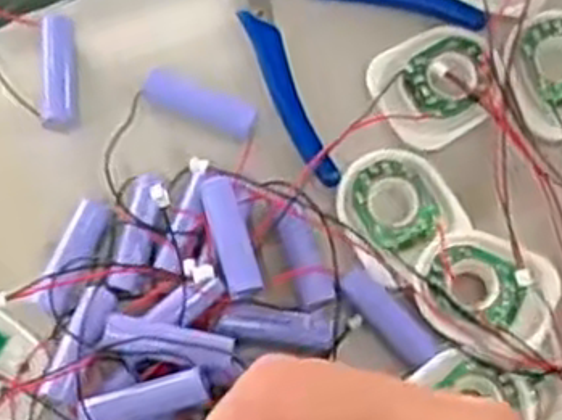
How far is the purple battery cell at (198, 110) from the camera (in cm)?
42.5
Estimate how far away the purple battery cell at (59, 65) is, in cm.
43.2
